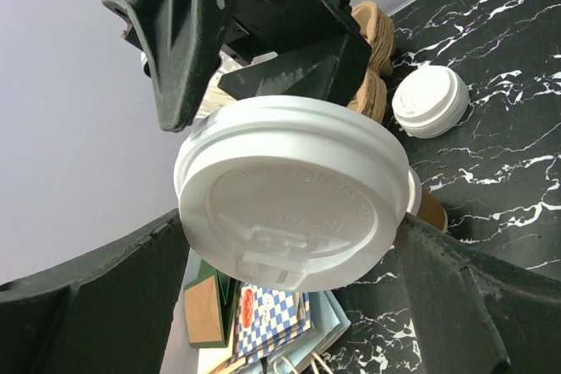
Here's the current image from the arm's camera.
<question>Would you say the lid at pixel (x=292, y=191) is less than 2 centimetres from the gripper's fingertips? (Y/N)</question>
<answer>N</answer>
